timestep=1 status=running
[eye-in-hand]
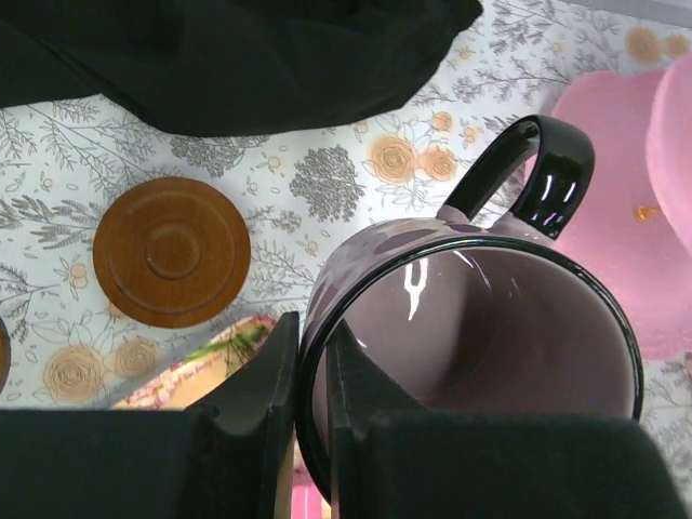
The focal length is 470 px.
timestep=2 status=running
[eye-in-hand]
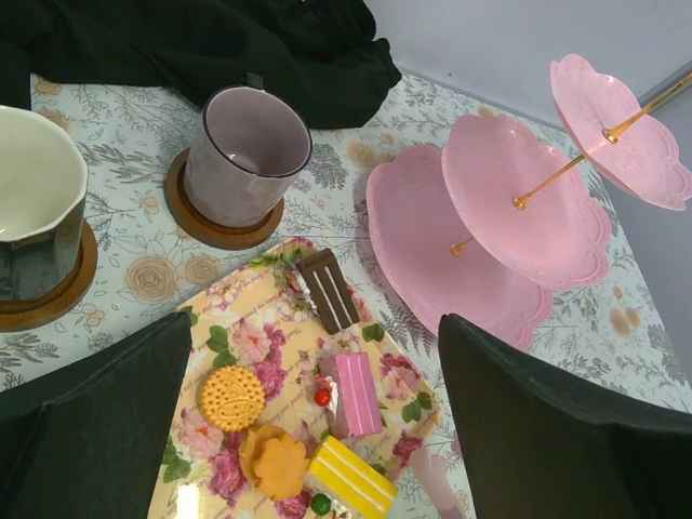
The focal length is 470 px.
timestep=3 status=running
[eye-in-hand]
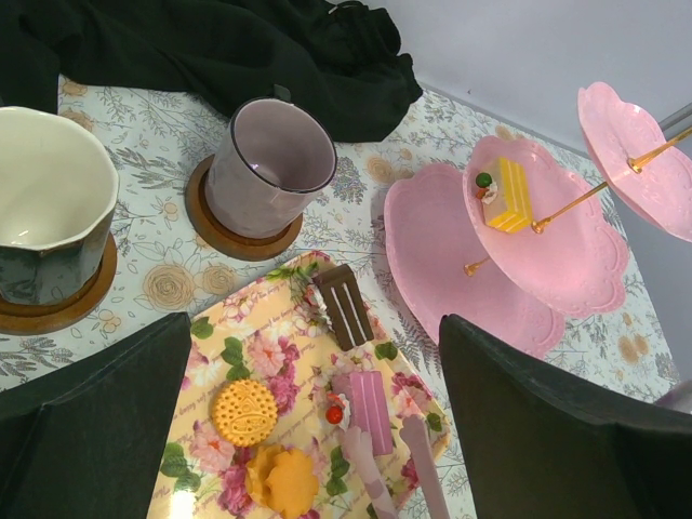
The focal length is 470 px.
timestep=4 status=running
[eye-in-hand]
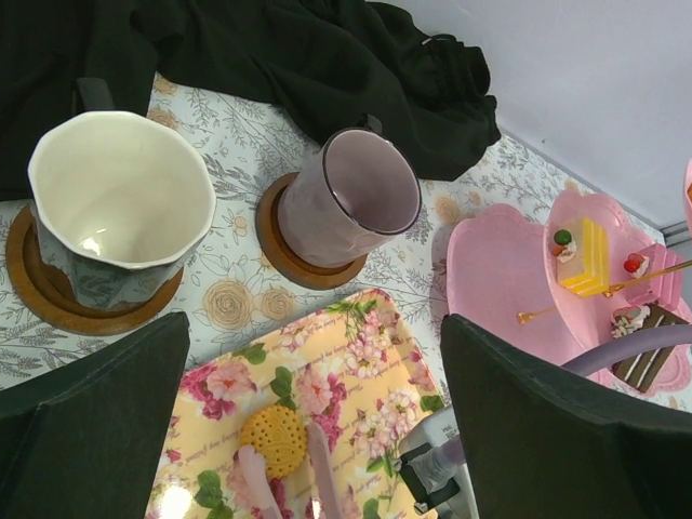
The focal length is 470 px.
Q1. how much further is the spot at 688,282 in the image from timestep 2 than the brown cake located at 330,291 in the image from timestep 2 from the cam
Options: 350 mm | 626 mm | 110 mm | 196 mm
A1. 350 mm

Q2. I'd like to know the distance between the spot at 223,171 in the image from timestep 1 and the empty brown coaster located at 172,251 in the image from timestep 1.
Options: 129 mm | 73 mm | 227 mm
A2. 73 mm

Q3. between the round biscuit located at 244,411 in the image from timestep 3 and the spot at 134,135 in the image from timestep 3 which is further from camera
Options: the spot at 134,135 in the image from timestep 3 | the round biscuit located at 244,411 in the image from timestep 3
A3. the spot at 134,135 in the image from timestep 3

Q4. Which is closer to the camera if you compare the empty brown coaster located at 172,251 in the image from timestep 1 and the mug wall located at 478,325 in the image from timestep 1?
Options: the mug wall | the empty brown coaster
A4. the mug wall

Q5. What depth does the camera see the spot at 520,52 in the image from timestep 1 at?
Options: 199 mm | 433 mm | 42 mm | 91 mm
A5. 433 mm

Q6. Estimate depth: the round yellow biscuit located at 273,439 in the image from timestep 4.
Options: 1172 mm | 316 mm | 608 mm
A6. 316 mm

